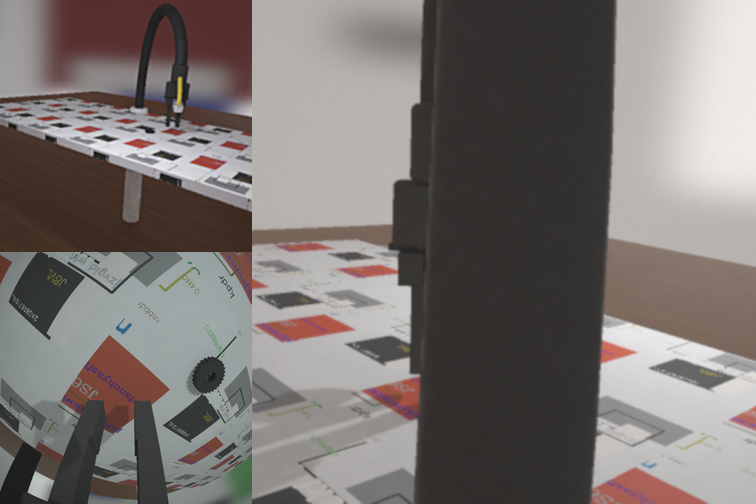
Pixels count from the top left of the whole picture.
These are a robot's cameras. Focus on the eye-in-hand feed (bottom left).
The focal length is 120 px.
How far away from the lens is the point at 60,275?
0.066 metres

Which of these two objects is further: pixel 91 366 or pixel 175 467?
pixel 175 467

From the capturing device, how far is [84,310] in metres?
0.082

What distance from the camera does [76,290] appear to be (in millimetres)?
74

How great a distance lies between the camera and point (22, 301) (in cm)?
7.2

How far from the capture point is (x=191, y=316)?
82 millimetres

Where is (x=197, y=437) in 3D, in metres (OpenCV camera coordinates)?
(0.110, 0.094, 0.154)

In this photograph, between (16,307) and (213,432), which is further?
(213,432)

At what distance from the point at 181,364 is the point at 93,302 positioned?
0.090m

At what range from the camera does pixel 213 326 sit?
3.29 inches

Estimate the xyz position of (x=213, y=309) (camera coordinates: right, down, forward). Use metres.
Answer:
(0.075, -0.060, 0.076)

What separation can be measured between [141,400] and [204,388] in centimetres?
6.5

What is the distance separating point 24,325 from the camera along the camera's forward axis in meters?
0.083

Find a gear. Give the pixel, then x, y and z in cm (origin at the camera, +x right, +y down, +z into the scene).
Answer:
[203, 372], at (7.1, -0.5, 9.6)

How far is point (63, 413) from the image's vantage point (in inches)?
5.11

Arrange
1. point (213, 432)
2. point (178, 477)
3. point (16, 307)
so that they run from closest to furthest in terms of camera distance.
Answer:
point (16, 307)
point (213, 432)
point (178, 477)

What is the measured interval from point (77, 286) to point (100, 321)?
0.036 meters

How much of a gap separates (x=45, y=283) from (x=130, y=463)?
277 mm
